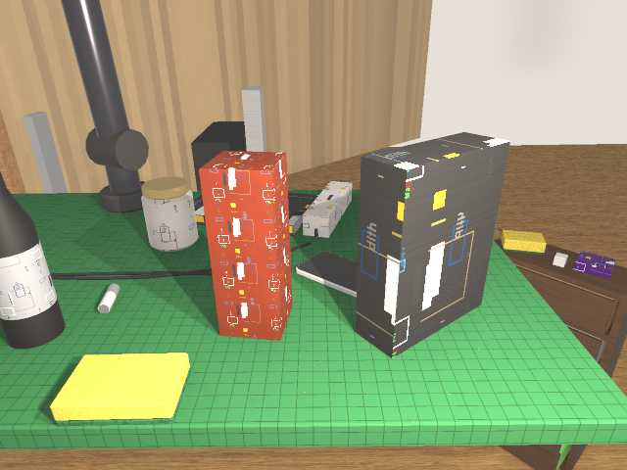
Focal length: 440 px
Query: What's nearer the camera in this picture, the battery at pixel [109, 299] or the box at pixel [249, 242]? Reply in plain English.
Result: That's the box.
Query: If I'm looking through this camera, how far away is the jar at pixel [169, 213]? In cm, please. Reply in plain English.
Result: It's roughly 68.0 cm from the lens.
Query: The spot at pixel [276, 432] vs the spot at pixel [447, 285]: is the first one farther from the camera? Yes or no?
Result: no
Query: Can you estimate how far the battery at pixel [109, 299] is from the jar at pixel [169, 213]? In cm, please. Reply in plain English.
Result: I'd say 16.7 cm.
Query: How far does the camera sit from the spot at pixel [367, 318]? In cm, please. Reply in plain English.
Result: Roughly 48.9 cm.
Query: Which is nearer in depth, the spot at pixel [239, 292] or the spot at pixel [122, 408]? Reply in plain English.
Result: The spot at pixel [122, 408] is in front.
